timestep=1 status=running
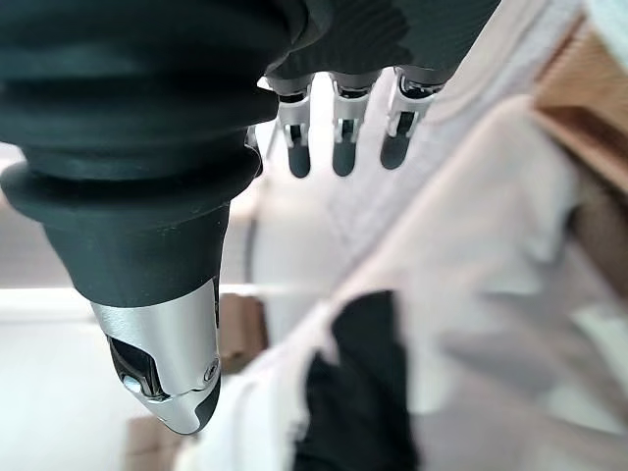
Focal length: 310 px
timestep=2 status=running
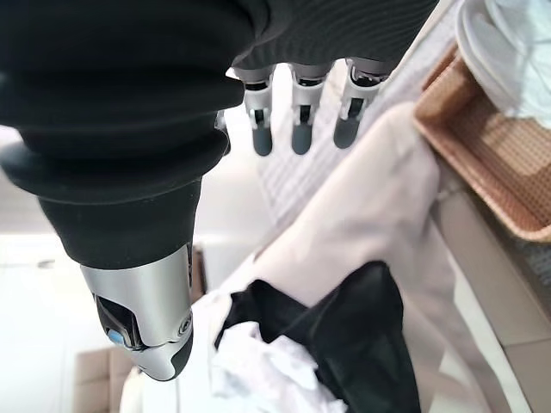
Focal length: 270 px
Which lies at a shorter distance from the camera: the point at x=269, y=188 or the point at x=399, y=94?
I'd say the point at x=399, y=94.
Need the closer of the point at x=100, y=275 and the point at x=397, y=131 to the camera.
The point at x=100, y=275 is nearer the lens.
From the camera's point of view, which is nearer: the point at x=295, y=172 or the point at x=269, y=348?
Closer: the point at x=269, y=348
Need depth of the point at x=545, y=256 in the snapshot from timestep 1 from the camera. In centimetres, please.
Around 36.8cm.
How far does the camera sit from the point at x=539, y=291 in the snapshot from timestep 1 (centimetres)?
The point at x=539, y=291 in the snapshot from timestep 1 sits about 35.6cm away.
